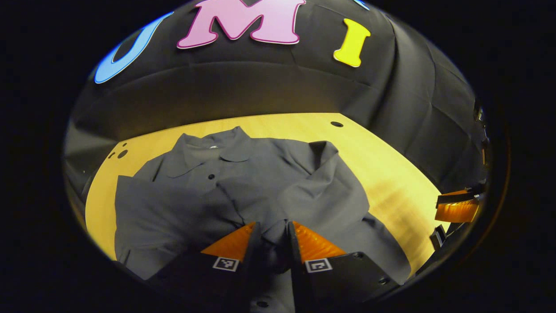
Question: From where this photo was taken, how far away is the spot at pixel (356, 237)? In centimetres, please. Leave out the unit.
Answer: 16.1

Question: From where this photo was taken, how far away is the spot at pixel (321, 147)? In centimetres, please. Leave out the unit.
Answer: 33.0

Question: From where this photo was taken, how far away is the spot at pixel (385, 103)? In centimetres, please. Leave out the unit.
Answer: 51.7

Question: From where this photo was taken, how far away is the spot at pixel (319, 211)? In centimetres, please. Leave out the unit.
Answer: 19.9

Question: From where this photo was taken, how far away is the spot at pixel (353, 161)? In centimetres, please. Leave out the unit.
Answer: 35.4

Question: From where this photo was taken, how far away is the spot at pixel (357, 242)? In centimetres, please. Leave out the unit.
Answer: 15.2

